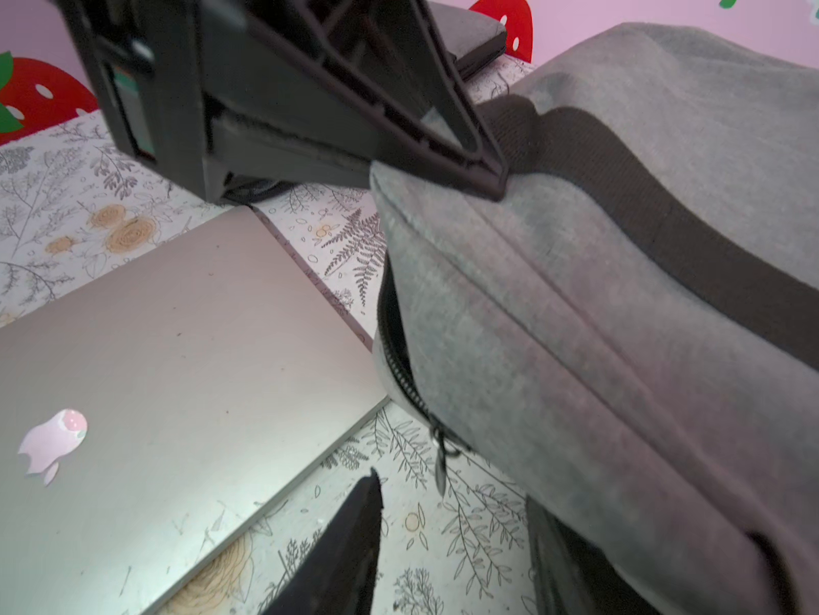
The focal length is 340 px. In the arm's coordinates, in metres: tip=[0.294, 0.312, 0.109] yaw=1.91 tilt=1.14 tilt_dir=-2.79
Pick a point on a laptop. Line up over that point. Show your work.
Laptop: at (176, 389)
Going straight down, the gripper lands at: (456, 543)
Error right in the picture ≈ -0.167 m
Error up in the picture ≈ 0.068 m
Picture right, in the arm's axes = (cos(yaw), sin(yaw)) = (cos(1.91), sin(1.91)) = (-0.333, 0.943)
Picture up, in the arm's axes = (-sin(yaw), cos(yaw)) = (-0.943, -0.333)
Move = error right × picture right + error up × picture up = -0.167 × (-0.333, 0.943) + 0.068 × (-0.943, -0.333) = (-0.009, -0.180) m
Goal = tip + move = (0.294, 0.312) + (-0.009, -0.180) = (0.285, 0.132) m
Distance to move = √((-0.009)² + (-0.180)²) = 0.180 m
Lined up before moving (within 0.02 m)? 0.180 ≥ 0.02, so no
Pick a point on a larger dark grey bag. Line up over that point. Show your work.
Larger dark grey bag: at (736, 261)
Going straight down, the gripper lands at: (456, 543)
Error right in the picture ≈ 0.104 m
Error up in the picture ≈ 0.072 m
Picture right, in the arm's axes = (cos(yaw), sin(yaw)) = (cos(1.91), sin(1.91)) = (-0.333, 0.943)
Picture up, in the arm's axes = (-sin(yaw), cos(yaw)) = (-0.943, -0.333)
Move = error right × picture right + error up × picture up = 0.104 × (-0.333, 0.943) + 0.072 × (-0.943, -0.333) = (-0.103, 0.074) m
Goal = tip + move = (0.294, 0.312) + (-0.103, 0.074) = (0.191, 0.386) m
Distance to move = √((-0.103)² + 0.074²) = 0.127 m
Lined up before moving (within 0.02 m)? 0.127 ≥ 0.02, so no
